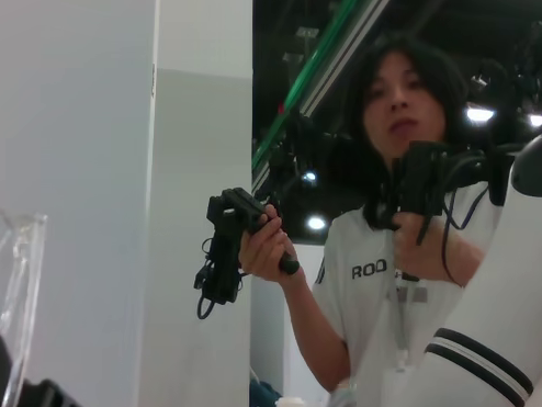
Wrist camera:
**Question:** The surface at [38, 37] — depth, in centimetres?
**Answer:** Approx. 83.0 cm.

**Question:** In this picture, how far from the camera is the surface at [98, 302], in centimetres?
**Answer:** Approx. 75.4 cm.

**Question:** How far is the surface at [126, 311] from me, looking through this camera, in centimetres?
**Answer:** Approx. 76.2 cm.

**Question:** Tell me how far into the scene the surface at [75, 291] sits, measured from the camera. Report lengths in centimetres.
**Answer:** Approx. 75.0 cm.

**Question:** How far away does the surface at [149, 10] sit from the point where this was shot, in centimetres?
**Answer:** Approx. 89.1 cm.

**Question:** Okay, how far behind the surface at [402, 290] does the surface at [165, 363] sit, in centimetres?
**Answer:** Approx. 84.3 cm.

